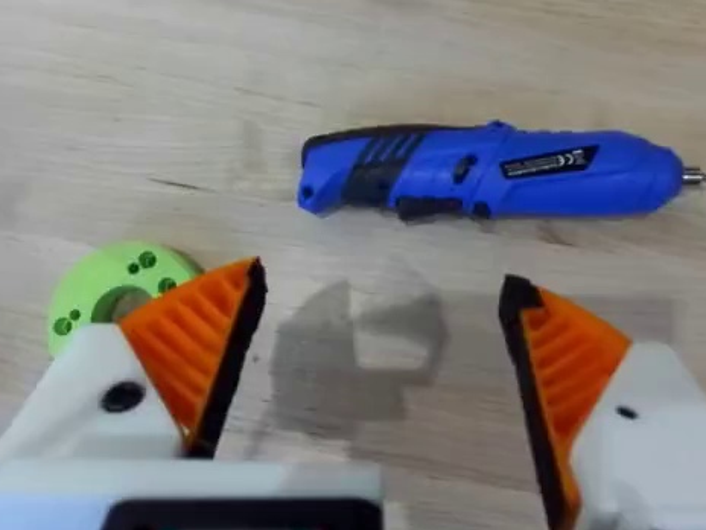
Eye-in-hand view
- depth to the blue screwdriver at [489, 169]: 282 mm
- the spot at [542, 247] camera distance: 316 mm
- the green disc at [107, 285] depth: 311 mm
